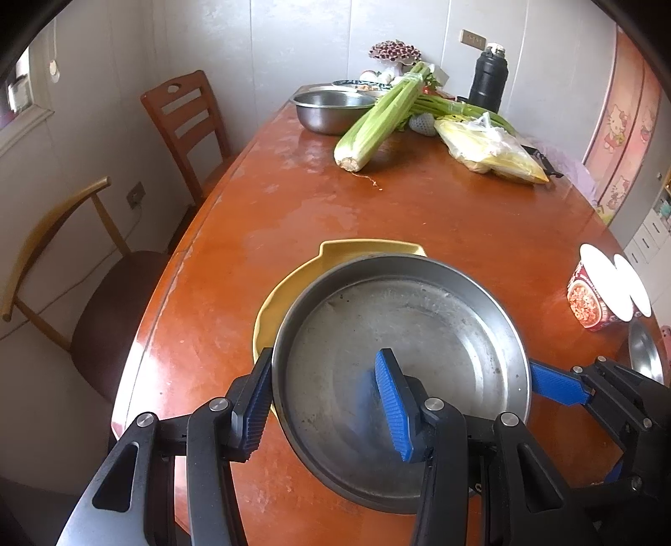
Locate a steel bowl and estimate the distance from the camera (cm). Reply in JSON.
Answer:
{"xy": [331, 109], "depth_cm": 35.2}

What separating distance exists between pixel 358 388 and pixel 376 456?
0.04m

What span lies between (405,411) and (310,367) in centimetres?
5.9

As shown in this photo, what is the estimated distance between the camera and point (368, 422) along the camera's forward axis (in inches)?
4.52

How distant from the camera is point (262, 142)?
399mm

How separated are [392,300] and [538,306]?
0.19 m

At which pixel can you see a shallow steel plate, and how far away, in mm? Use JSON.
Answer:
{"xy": [403, 336], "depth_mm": 139}

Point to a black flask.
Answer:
(489, 78)

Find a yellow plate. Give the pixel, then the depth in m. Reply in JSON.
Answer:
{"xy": [289, 286], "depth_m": 0.149}

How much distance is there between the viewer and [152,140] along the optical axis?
2.682 ft

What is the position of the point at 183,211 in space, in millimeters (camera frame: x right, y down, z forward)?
(-781, -402, 1169)

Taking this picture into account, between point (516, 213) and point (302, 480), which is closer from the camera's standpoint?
point (302, 480)

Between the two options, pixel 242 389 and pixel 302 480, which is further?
pixel 302 480

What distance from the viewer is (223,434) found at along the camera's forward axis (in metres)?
0.07

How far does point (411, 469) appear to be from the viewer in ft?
0.34

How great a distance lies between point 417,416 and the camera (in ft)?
0.24

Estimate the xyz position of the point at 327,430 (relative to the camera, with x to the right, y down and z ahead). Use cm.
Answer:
(-0.2, 6.9, 11.2)

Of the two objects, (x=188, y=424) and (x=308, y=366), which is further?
(x=308, y=366)

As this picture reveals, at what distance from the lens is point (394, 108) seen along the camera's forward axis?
12.23 inches

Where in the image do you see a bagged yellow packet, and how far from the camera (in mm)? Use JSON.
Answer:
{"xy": [491, 151], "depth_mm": 312}

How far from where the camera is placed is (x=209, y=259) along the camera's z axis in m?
0.23

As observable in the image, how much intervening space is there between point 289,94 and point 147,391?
1159 mm

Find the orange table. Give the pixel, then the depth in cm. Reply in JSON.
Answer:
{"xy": [440, 210], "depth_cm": 28.4}
